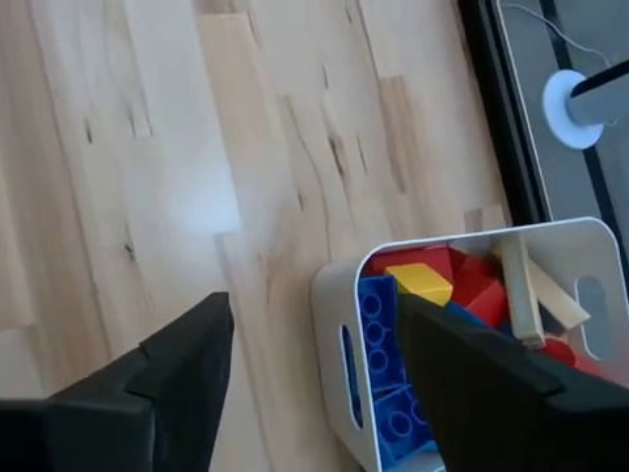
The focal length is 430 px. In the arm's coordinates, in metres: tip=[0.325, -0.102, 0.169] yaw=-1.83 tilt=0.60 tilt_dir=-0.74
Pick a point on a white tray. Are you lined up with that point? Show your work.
White tray: at (334, 333)
Where the gripper would land if it went straight down: (215, 308)
Error right in the picture ≈ 0.063 m
Error up in the picture ≈ -0.013 m
Picture right, in the arm's axes = (cos(yaw), sin(yaw)) = (cos(-1.83), sin(-1.83)) = (-0.256, -0.967)
Picture up, in the arm's axes = (-sin(yaw), cos(yaw)) = (0.967, -0.256)
Move = error right * picture right + error up * picture up = 0.063 * (-0.256, -0.967) + (-0.013) * (0.967, -0.256) = (-0.029, -0.058) m
Goal = tip + move = (0.325, -0.102) + (-0.029, -0.058) = (0.296, -0.160) m
Distance to move = sqrt((-0.029)^2 + (-0.058)^2) = 0.065 m
Lined up (within 0.02 m)? 0.065 >= 0.02, so no
